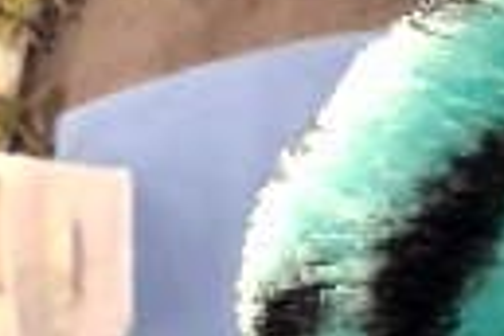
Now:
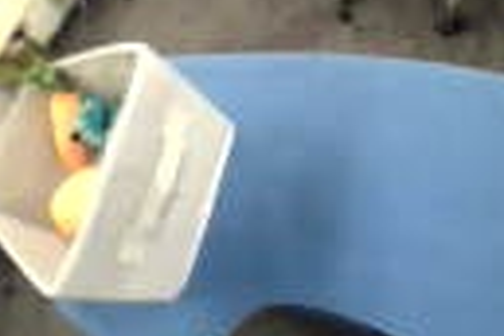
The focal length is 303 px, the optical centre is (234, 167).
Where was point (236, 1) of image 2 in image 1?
out of view
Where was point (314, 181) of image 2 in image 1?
[197, 220]
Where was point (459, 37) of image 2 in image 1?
out of view
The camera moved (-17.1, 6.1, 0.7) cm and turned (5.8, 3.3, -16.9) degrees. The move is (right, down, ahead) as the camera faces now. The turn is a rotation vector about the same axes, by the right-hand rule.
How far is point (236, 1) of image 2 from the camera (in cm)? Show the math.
In image 1: out of view, so can't triangulate
Depth by eye ≈ 164.7 cm
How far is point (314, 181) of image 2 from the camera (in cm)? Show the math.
In image 1: (197, 220)
Lens distortion: small
Corrected for the turn = (197, 220) rotated by (-5.8, -3.3, 16.9) degrees = (160, 236)
Disparity in x = 160 - 314 = -154 px
Pixels from centre = 160 - 234 = -74 px
Depth = (focal length × move right - pixels from centre × move ahead) / disparity = (303 × (-17.1) - (-74) × 0.7) / (-154) = (-5181.3 - (-51.8)) / (-154) = -5129.5 / (-154) = 33.3 cm
